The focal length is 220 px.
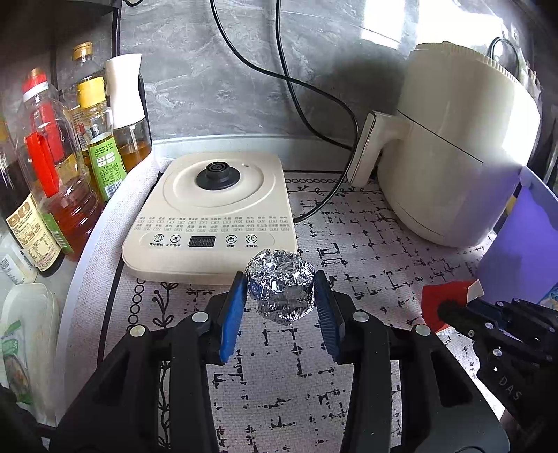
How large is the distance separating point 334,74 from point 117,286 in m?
0.407

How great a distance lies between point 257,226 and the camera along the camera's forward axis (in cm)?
20.5

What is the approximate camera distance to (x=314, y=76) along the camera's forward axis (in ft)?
0.896

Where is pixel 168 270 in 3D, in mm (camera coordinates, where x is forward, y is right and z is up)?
(160, -92, -39)

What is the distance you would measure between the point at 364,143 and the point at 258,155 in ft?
0.525

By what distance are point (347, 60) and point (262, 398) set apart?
1.403 ft

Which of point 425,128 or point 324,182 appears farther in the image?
point 324,182

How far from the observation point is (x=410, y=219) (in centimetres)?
24.4

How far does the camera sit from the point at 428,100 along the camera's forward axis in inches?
6.92

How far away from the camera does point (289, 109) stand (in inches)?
12.17

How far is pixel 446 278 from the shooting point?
0.660ft

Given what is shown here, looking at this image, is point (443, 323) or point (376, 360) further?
point (443, 323)

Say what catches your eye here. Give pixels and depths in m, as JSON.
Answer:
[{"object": "crumpled foil ball", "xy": [281, 289], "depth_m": 0.105}, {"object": "white air fryer", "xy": [453, 157], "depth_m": 0.167}]

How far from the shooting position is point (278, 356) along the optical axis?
0.142 meters

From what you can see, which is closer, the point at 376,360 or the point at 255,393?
the point at 376,360

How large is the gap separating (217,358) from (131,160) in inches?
11.33

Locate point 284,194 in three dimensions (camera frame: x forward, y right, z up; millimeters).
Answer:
(248, 7, 33)

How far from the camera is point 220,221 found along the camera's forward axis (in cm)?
20.8
